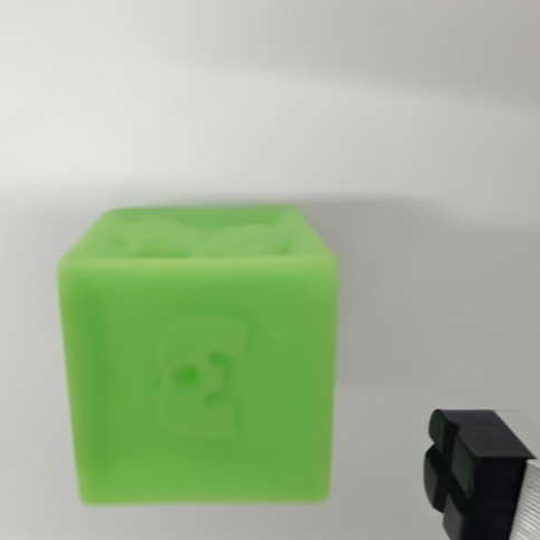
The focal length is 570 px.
How far from the camera would you say the large green cube is?
[A] 11 cm [B] 7 cm [C] 4 cm
A
Ignore everything else; how wide is the large green cube?
[A] 5 cm [B] 11 cm
A
